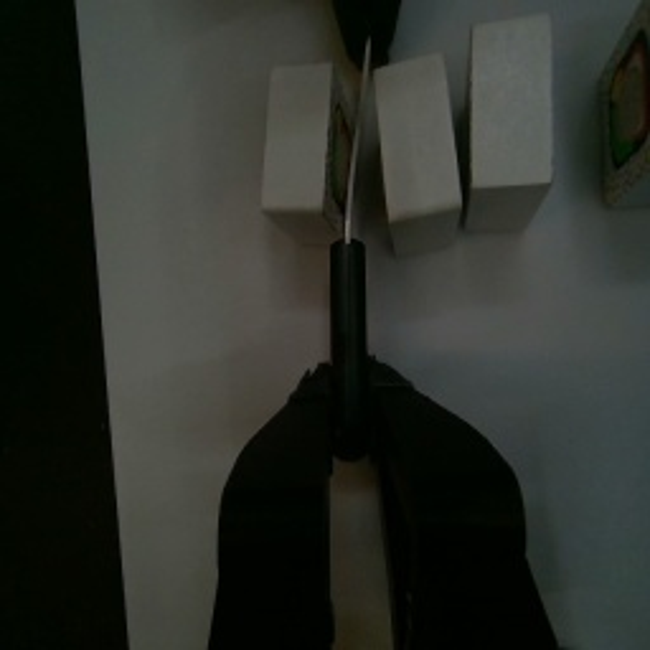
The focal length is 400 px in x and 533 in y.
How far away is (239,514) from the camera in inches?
2.84

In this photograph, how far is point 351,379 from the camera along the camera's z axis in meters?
0.115

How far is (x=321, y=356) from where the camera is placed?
14.1 cm

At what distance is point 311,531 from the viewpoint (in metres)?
0.071

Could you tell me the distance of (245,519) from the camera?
72mm

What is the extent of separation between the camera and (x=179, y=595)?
0.471ft

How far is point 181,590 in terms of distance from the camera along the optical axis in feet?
0.471
